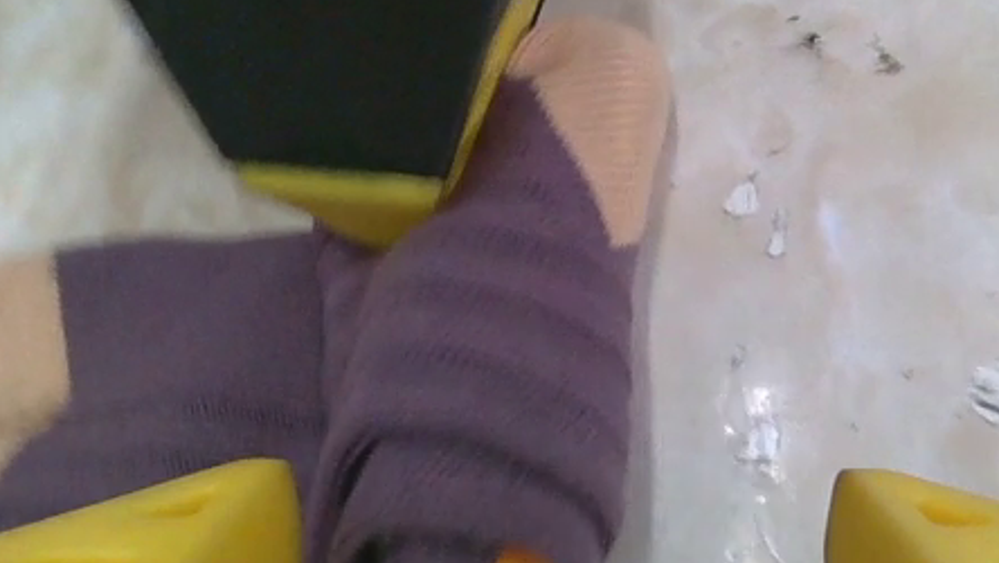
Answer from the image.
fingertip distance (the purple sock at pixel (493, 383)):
0.02 meters
